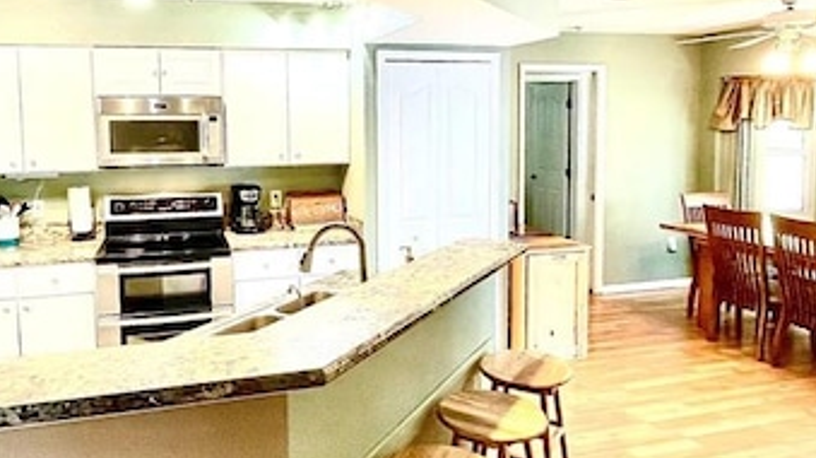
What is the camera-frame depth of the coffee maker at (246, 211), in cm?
446.5
